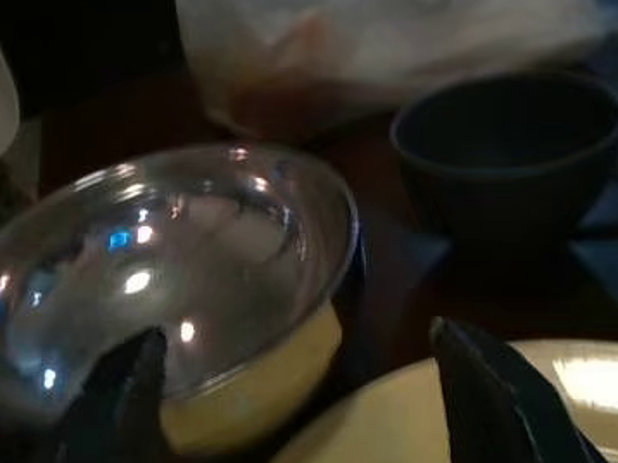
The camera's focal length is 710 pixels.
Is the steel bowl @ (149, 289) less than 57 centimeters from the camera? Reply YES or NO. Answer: YES
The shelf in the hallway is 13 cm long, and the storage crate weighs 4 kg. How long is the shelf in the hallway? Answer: The shelf in the hallway is 13 cm long.
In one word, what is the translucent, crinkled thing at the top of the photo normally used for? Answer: Carrying
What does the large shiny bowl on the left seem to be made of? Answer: Polished metal
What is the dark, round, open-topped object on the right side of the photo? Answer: It looks like a dark bowl or cup.
